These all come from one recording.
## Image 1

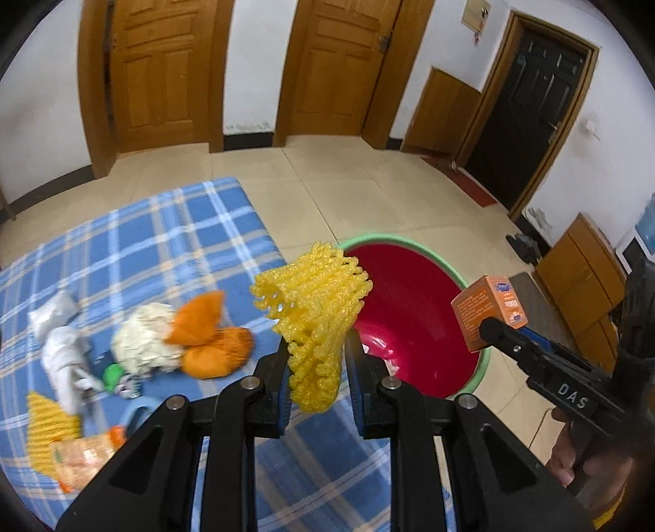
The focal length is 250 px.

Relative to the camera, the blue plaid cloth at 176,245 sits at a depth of 25 cm.
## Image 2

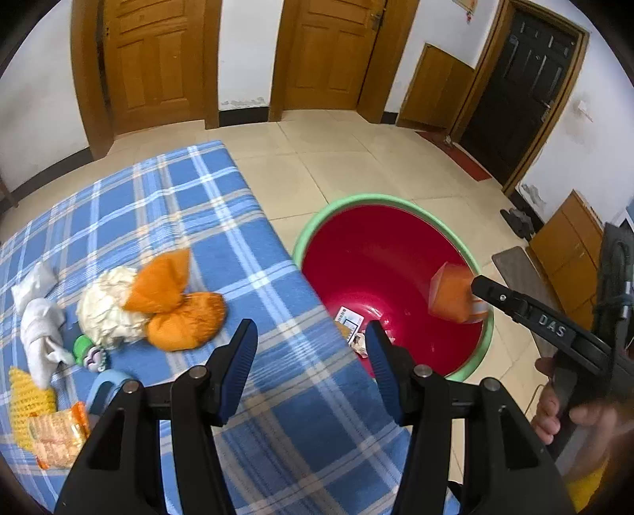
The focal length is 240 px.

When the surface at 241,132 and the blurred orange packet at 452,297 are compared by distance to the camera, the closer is the blurred orange packet at 452,297.
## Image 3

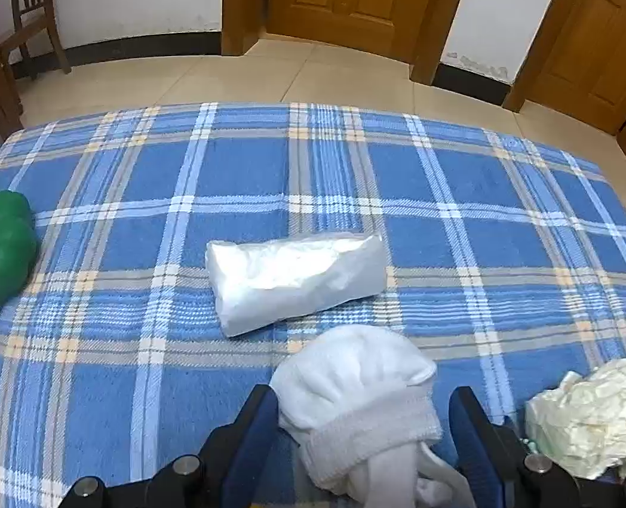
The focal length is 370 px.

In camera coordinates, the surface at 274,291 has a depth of 14 cm.
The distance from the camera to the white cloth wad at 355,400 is 10 cm.
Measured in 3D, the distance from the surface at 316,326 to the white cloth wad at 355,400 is 6 cm.
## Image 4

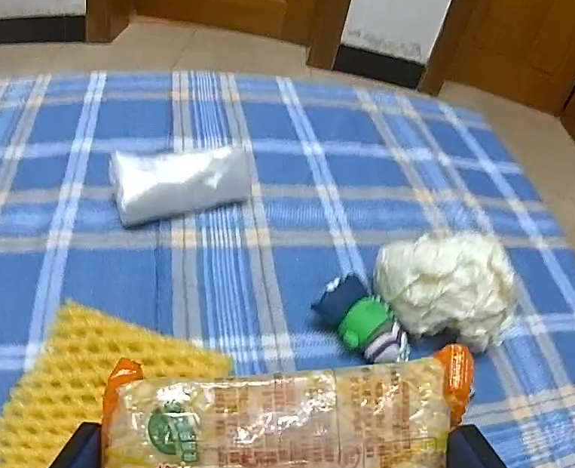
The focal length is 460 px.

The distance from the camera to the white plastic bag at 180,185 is 23 cm.
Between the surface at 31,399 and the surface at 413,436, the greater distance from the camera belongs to the surface at 31,399.
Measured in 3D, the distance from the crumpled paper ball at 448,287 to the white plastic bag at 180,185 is 14 cm.
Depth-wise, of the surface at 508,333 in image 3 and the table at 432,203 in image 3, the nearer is the surface at 508,333 in image 3.
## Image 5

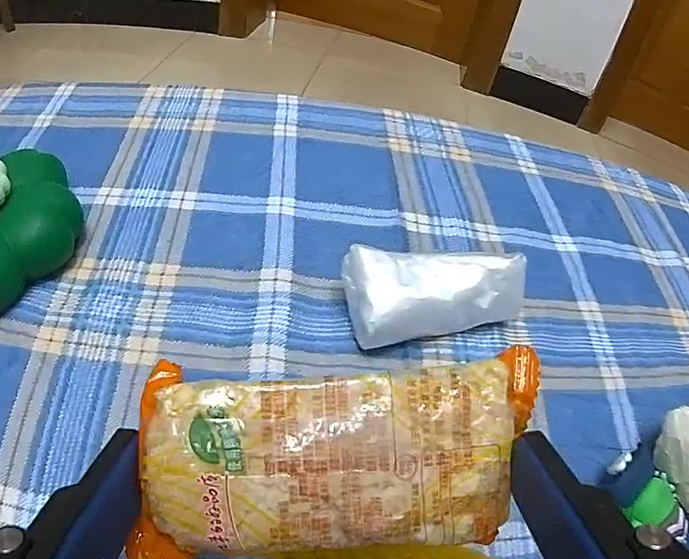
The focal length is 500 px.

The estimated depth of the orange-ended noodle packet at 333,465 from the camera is 10 cm.
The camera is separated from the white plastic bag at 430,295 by 18 cm.
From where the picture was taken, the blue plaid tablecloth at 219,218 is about 22 cm away.
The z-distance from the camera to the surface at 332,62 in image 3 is 154 cm.
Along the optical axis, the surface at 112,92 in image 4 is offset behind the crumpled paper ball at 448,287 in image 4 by 14 cm.
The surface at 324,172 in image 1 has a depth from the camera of 150 cm.
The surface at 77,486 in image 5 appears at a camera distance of 8 cm.
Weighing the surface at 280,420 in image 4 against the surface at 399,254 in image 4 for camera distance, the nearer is the surface at 280,420 in image 4.
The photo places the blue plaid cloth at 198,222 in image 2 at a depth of 22 cm.
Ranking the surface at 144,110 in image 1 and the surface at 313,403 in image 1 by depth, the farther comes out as the surface at 144,110 in image 1.
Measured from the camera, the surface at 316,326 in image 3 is 16 cm away.
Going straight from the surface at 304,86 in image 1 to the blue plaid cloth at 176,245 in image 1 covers 183 cm.
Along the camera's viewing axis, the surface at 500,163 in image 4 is 36 cm out.
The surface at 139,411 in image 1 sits 13 cm from the camera.
